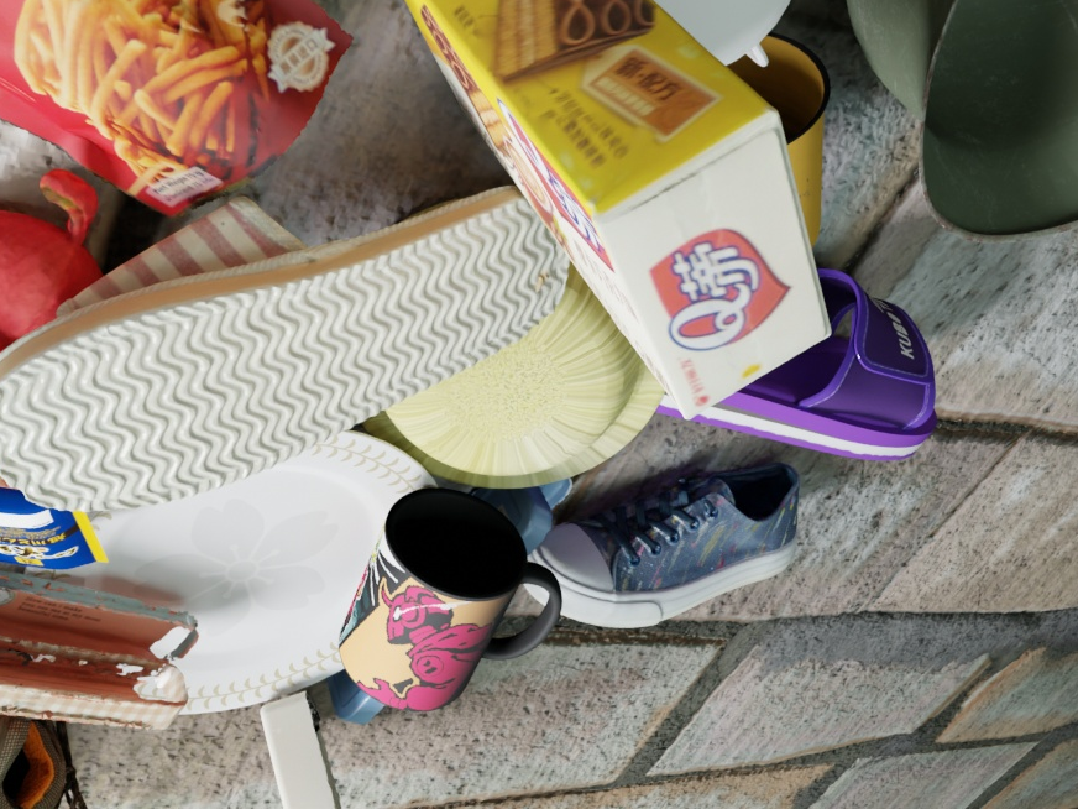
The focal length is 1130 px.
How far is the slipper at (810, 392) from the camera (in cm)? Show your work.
Edges: (840, 271), (710, 425)
True size parallel to the image plane ≈ 12.3 cm
Size in the image = √((840 - 710)² + (425 - 271)²) = 202 px
Depth = focal length × true size / size in the image = 1130 × 12.3 / 202 = 68.8 cm
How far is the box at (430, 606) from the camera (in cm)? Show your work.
Edges: (432, 487), (432, 710)
True size parallel to the image plane ≈ 14.8 cm
Size in the image = 710 - 487 = 223 px
Depth = focal length × true size / size in the image = 1130 × 14.8 / 223 = 75.0 cm
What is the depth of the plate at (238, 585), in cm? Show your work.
Edges: (78, 575), (416, 460)
True size parallel to the image plane ≈ 20.5 cm
Size in the image = √((416 - 78)² + (575 - 460)²) = 357 px
Depth = focal length × true size / size in the image = 1130 × 20.5 / 357 = 64.9 cm
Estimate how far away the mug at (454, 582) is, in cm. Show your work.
Edges: (436, 487), (436, 709)
True size parallel to the image plane ≈ 12.7 cm
Size in the image = 709 - 487 = 222 px
Depth = focal length × true size / size in the image = 1130 × 12.7 / 222 = 64.6 cm
